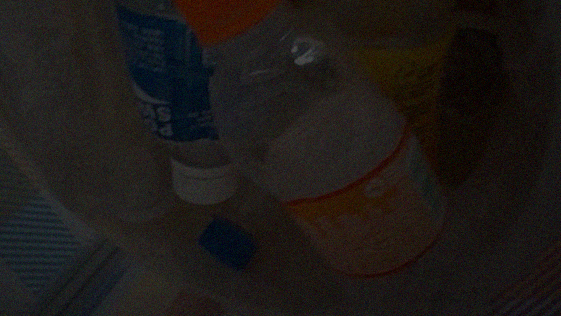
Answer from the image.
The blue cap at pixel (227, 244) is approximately 2 cm in width.
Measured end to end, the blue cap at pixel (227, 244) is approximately 3 cm.
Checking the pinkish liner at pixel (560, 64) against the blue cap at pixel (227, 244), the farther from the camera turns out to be the blue cap.
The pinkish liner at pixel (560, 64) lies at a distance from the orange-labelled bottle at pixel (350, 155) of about 7 cm.
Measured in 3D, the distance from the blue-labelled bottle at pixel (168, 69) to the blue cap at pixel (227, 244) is 13 cm.
